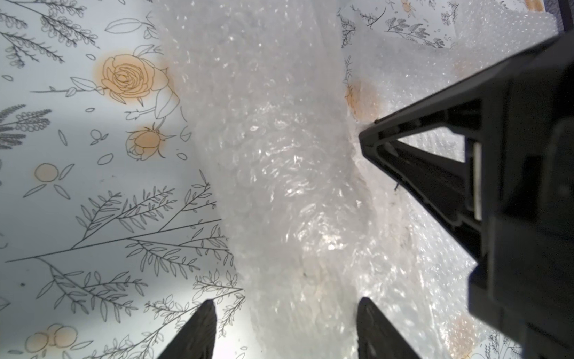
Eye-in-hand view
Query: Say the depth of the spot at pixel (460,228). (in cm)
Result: 9.9cm.
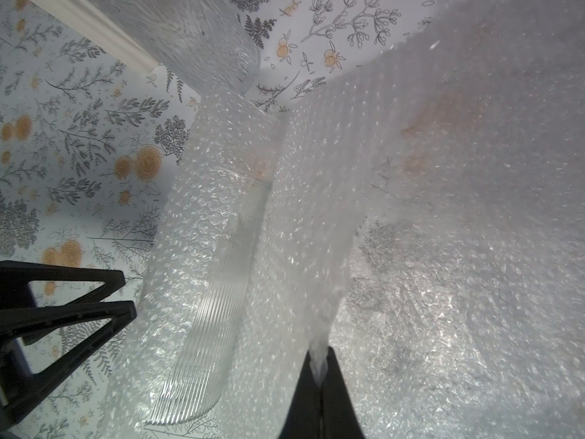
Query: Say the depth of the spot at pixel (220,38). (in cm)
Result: 23.9cm.
